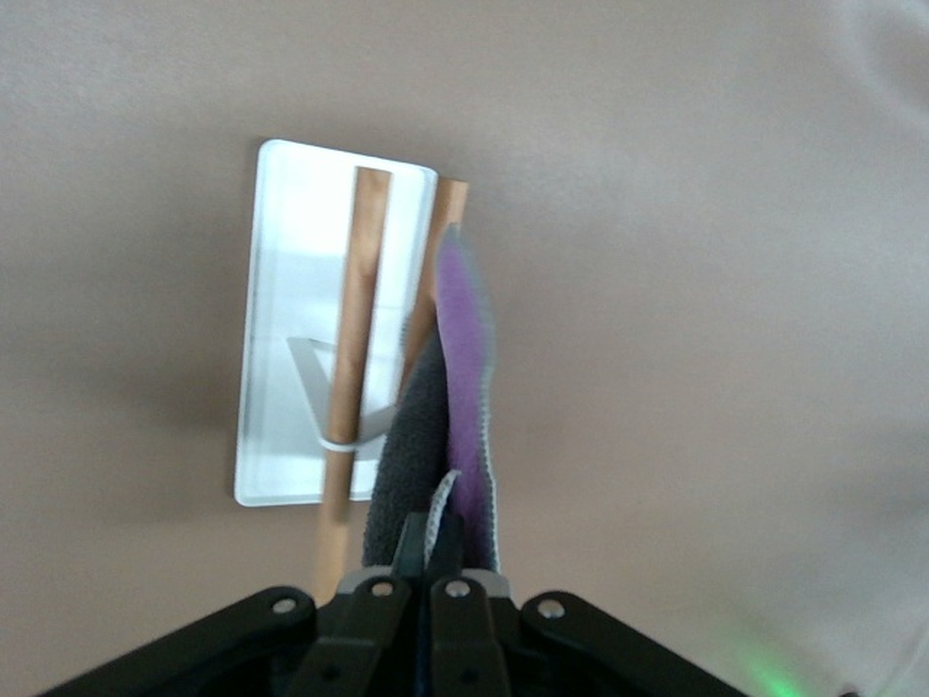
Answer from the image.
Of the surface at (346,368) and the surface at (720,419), the surface at (720,419) is lower.
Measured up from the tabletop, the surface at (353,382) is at 13.2 cm.
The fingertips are 23.4 cm off the tabletop.
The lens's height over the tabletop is 35.5 cm.
